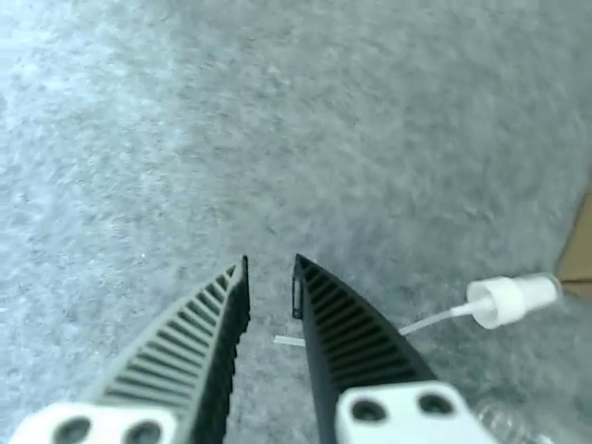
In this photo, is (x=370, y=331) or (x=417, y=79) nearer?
(x=370, y=331)

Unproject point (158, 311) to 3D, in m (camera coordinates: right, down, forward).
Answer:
(-0.069, 0.044, 0.213)

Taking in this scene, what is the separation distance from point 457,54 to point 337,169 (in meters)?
0.114

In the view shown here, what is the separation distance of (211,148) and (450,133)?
143mm

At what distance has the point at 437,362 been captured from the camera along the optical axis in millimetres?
217

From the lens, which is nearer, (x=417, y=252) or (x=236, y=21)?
(x=417, y=252)

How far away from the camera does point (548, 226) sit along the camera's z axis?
244 millimetres

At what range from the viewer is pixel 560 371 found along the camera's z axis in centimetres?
22.1

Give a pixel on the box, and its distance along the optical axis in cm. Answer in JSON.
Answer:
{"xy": [583, 250], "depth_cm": 22.1}

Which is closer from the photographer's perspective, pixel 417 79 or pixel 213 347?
pixel 213 347

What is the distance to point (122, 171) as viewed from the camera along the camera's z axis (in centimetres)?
23.0

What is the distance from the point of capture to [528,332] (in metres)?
0.225

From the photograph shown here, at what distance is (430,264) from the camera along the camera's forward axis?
0.231m

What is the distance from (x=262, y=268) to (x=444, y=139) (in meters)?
0.134

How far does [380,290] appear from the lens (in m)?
0.225

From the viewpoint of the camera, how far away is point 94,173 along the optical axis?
0.229 m

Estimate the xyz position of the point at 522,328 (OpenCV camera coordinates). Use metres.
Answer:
(0.123, 0.056, 0.225)

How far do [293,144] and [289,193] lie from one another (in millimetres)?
30
